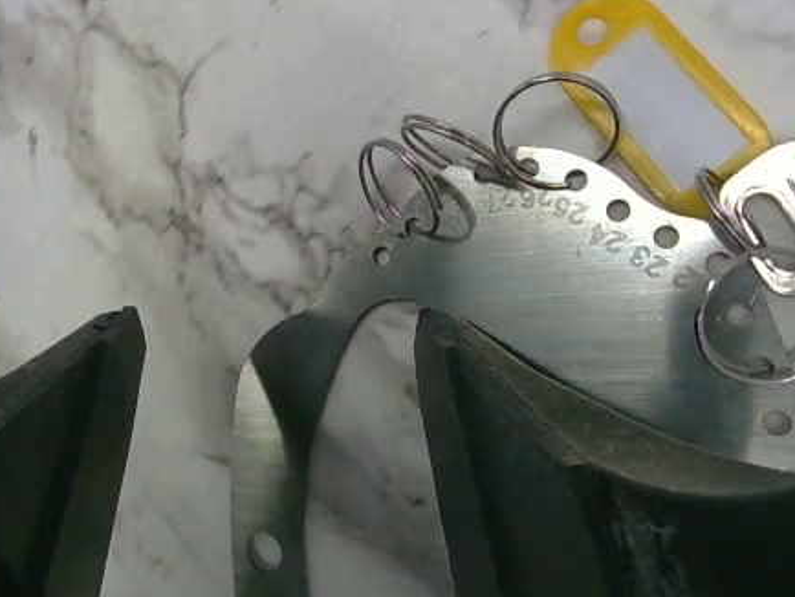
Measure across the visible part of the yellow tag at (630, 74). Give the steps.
Actual size ≈ 4.4 cm
Edge pixels: (570, 10), (726, 176)
Size in pixels = sqrt((726 - 570)^2 + (176 - 10)^2) = 228 px
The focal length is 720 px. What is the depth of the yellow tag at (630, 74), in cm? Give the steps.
Depth = focal length * actual size / size in pixels = 720 * 4.4 / 228 = 13.9 cm
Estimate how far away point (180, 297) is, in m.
0.185
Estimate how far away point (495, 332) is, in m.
0.146
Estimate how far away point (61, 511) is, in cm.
10.2
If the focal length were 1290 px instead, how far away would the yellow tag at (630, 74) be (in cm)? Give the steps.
Depth = focal length * actual size / size in pixels = 1290 * 4.4 / 228 = 24.9 cm
